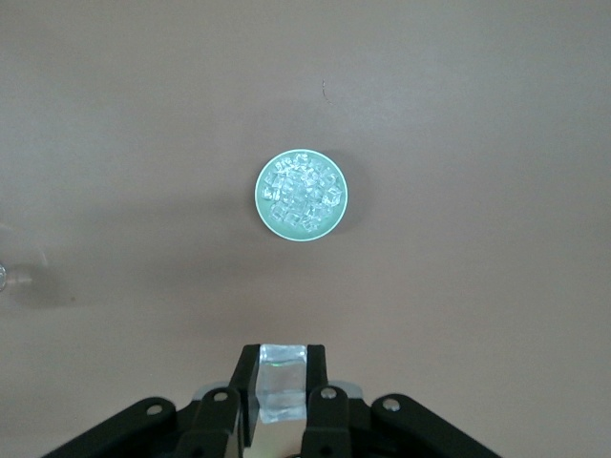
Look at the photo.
If I'm looking through this camera, how far away is the surface at [173, 443]? Measure in millimeters. No need to be exact. Just the number.
107
Range to the surface at [189, 291]? Measure in millimeters. No need to be exact. Just the number.
628
Camera-to-surface at [162, 315] range? Measure in millimeters. No need to be exact. Just the number.
639
What is the Euclidean distance between the surface at [210, 89] and the surface at [120, 308]? Measure in millimeters. No need to be exact. Just the number.
401
What's the distance from my viewpoint to the surface at [210, 89]? Measure in millimeters. No need to be exact. Just the number.
551
Is it the case that the surface at [120, 308] is closer to the camera than the surface at [340, 37]? Yes or no?
No.
